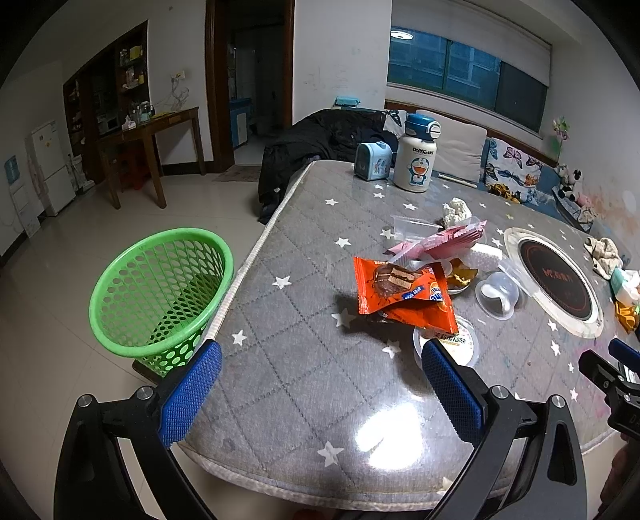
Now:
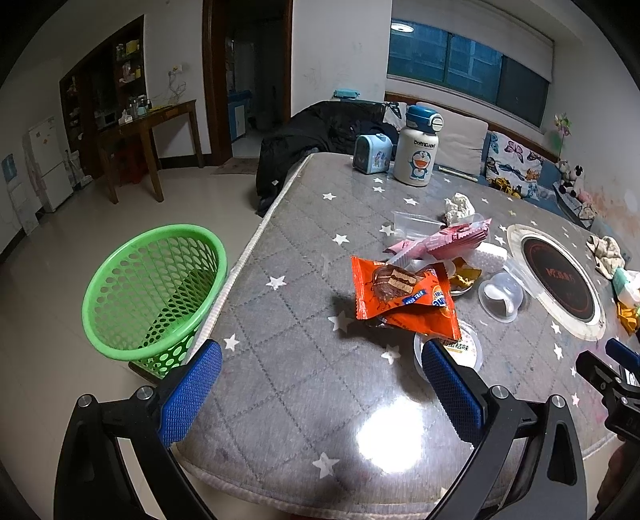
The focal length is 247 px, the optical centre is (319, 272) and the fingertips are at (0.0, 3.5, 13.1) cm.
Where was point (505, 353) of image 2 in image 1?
[503, 348]
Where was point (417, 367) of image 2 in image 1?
[417, 360]
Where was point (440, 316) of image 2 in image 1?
[438, 310]
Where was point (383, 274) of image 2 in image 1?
[383, 272]
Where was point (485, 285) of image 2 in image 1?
[482, 284]
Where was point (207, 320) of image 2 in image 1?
[215, 317]
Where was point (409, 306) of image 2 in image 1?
[408, 301]
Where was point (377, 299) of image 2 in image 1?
[378, 295]
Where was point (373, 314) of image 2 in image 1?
[374, 309]
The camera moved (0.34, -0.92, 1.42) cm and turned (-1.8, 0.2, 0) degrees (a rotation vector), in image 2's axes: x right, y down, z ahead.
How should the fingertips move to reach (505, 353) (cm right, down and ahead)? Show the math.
Same point in image 1: (503, 348)
Lens distortion: too large to triangulate
Estimated depth ≈ 21.2 cm
Right of the camera ≈ 21.4 cm
Down from the camera ≈ 9.3 cm
Offset = (right, down, depth) − fingertips = (21.4, 9.3, 21.2) − (0.0, 3.5, 13.1) = (21.4, 5.8, 8.1) cm
Is that point where the fingertips would close? no
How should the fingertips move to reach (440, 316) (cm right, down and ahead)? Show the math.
Same point in image 1: (438, 310)
Lens distortion: large, but it has little effect on this depth
Without the rotation = (438, 310) rotated by (1.8, -0.2, 0) degrees = (436, 302)
Disparity in y = 302 − 316 = -14 px
Pixels from centre = 302 − 272 = 30 px
Depth = (focal length × move down − pixels from centre × move ahead) / disparity = (247 × (-0.92) − 30 × 1.42) / (-14) = (-227.24 − 42.6) / (-14) = -269.84 / (-14) = 19.3 cm
Right of the camera ≈ 10.5 cm
Down from the camera ≈ 3.8 cm
Offset = (right, down, depth) − fingertips = (10.5, 3.8, 19.3) − (0.0, 3.5, 13.1) = (10.5, 0.3, 6.2) cm
Is that point where the fingertips would close? no
